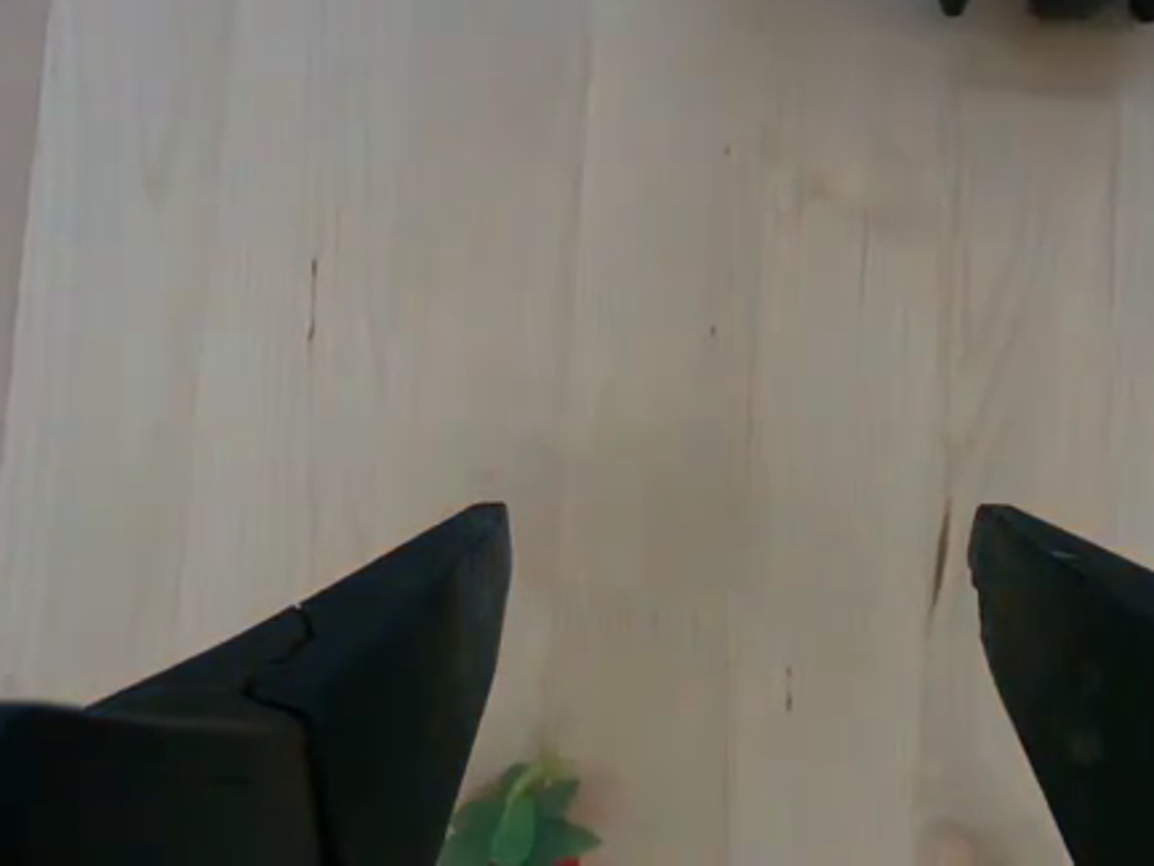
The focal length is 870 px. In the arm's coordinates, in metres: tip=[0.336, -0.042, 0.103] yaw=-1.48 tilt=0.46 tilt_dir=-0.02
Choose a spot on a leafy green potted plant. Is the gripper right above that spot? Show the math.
Leafy green potted plant: pixel (515, 830)
Spot straight below the gripper: (665, 521)
Offset right in the picture ≈ -0.036 m
Offset up in the picture ≈ -0.072 m
Picture right, in the arm's axes = (cos(yaw), sin(yaw)) = (cos(-1.48), sin(-1.48)) = (0.091, -0.996)
Picture up, in the arm's axes = (-sin(yaw), cos(yaw)) = (0.996, 0.091)
Move = offset right * picture right + offset up * picture up = -0.036 * (0.091, -0.996) + (-0.072) * (0.996, 0.091) = (-0.075, 0.029) m
Target = tip + move = (0.336, -0.042) + (-0.075, 0.029) = (0.261, -0.013) m
Length of the move = sqrt((-0.075)^2 + 0.029^2) = 0.080 m
Lined up (within 0.02 m)? 0.080 >= 0.02, so no
